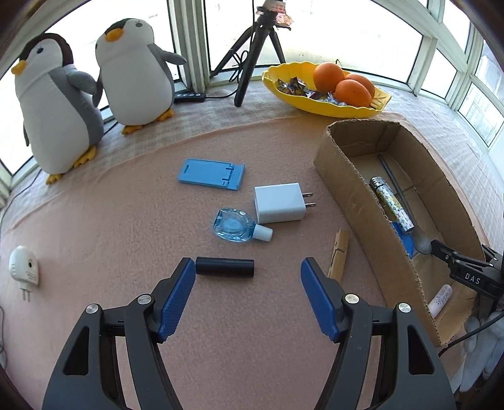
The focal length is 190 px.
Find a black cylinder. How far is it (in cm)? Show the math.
Position in the image: (224, 267)
Opposite edges: (224, 277), (225, 257)
Size in the image = √((225 - 224)² + (277 - 257)²) = 20 px
True size ≈ 1.7 cm
Depth = focal length × true size / size in the image = 190 × 1.7 / 20 = 16.1 cm
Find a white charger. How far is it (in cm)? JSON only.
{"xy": [280, 203], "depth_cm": 18.0}
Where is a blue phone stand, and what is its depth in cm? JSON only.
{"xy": [211, 173], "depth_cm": 22.2}
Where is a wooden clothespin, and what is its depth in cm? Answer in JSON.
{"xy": [339, 254], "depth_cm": 16.5}
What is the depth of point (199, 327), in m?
0.142
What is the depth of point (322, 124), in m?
0.284
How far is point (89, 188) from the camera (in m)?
0.220
